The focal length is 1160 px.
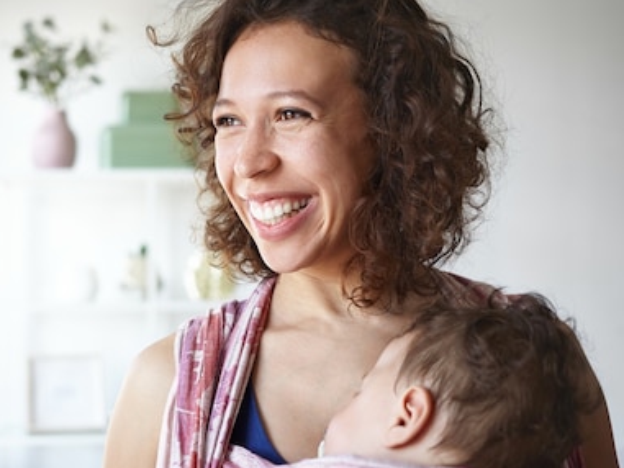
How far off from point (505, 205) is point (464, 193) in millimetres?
2930

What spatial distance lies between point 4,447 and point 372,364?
10.0 feet

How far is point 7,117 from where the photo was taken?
4034 millimetres

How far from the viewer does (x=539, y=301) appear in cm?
128

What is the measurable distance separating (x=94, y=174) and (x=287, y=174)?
2606mm

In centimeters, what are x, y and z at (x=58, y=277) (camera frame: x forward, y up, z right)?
(389, -15, -86)

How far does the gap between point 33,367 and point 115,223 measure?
58 centimetres

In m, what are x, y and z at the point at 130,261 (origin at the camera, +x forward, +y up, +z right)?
(3.88, -0.09, -0.61)

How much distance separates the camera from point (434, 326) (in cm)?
119

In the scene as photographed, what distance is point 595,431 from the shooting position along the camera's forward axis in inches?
49.5

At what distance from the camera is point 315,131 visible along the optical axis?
1204mm

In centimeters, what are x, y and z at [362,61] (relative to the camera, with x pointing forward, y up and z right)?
(125, 19, 5)

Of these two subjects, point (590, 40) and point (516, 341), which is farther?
point (590, 40)

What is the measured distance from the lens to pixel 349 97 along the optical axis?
124 centimetres

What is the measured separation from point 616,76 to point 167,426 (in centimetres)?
345

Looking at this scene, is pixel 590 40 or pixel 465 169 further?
pixel 590 40

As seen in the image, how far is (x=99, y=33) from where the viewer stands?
408cm

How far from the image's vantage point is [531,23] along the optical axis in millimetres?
4277

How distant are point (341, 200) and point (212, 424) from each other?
0.27 meters

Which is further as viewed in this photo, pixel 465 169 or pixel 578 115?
pixel 578 115

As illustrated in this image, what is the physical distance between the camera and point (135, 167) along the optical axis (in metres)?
3.80
